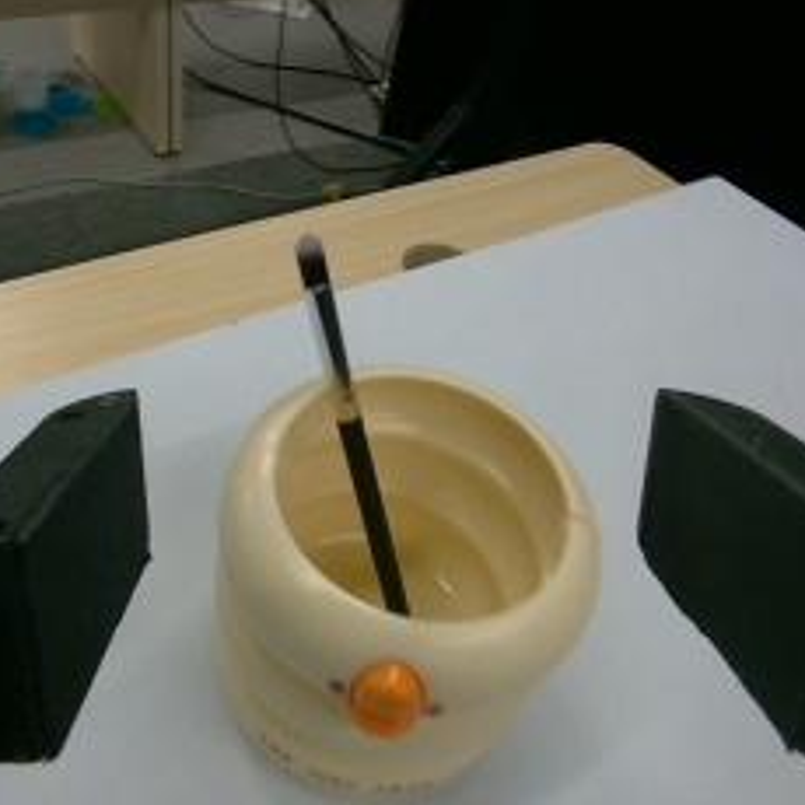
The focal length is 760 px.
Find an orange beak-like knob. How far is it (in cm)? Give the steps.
Pixel: (383, 698)
Opposite edges: (348, 700), (425, 700)
Size in the image = 425 - 348 = 77 px
Actual size ≈ 1.7 cm
Distance = focal length * actual size / size in the image = 760 * 1.7 / 77 = 16.8 cm
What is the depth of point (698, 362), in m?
0.403
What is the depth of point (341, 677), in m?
0.170
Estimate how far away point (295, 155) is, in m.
1.792
